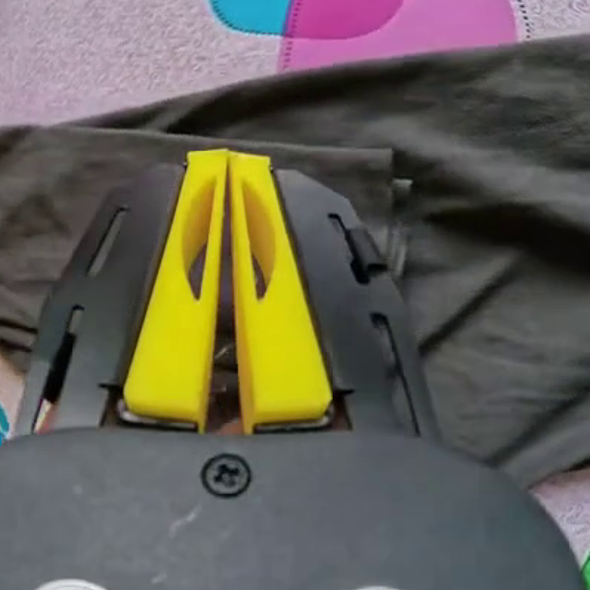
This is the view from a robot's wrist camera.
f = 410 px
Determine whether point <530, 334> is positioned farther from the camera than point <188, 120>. No
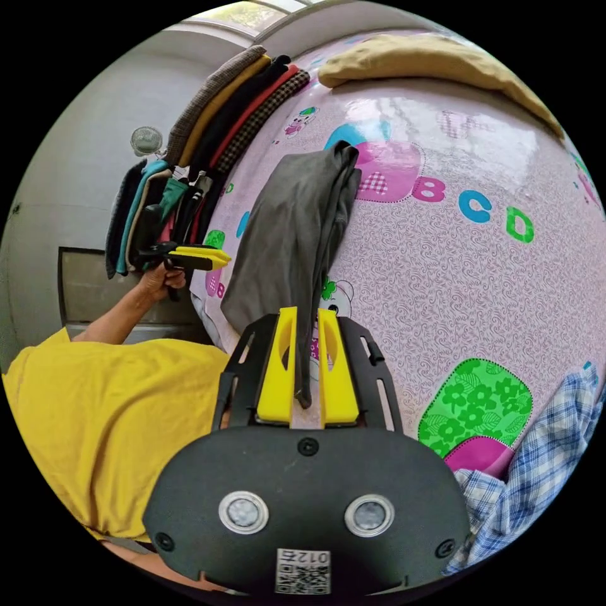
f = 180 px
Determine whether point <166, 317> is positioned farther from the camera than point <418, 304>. Yes
